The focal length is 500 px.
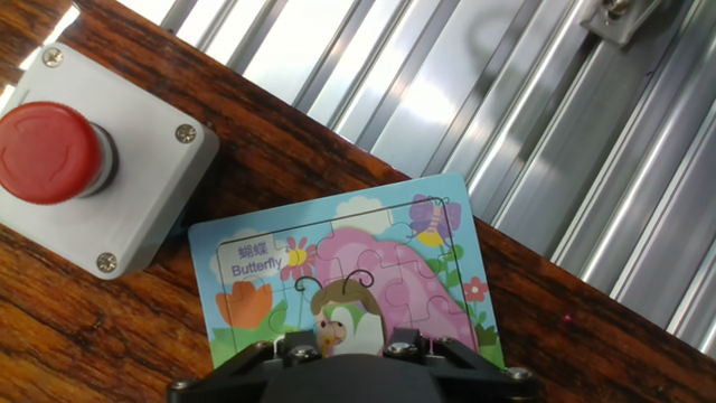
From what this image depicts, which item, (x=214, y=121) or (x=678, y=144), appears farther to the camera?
(x=678, y=144)

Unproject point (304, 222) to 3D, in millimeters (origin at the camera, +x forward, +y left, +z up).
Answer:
(264, 30, -13)

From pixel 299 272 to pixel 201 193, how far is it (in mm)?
66

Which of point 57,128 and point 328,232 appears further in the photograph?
point 328,232

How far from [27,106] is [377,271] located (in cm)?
16.9

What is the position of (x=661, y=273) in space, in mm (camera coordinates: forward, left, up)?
(285, -169, -43)

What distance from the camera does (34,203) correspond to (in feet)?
0.551

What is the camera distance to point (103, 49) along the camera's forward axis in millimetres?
265

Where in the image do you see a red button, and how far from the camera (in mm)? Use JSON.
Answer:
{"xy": [47, 152], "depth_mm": 167}

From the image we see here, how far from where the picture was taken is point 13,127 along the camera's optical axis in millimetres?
166

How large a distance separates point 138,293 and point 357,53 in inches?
6.77

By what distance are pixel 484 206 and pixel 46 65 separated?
21.5cm

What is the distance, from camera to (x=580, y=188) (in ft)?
0.931

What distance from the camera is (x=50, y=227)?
192 mm

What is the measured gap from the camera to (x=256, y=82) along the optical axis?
0.892 feet

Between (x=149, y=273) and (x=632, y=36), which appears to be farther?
(x=632, y=36)

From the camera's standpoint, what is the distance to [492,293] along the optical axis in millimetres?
275

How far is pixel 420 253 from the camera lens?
0.880 ft
